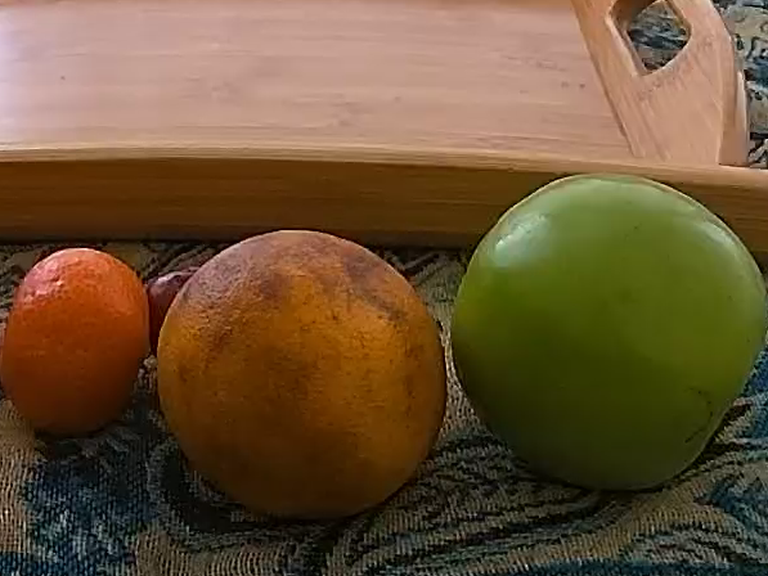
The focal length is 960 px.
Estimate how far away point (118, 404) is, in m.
0.172
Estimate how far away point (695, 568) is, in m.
0.159
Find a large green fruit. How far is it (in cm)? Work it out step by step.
Position in the image: (611, 310)
Opposite edges: (533, 469), (673, 190)
Size in the image = √((673 - 533)² + (469 - 190)²) = 312 px
True size ≈ 5.4 cm
Depth = focal length · true size / size in the image = 960 · 5.4 / 312 = 16.6 cm
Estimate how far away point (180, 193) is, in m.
0.220
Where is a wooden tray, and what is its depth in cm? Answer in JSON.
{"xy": [211, 82], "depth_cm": 29.7}
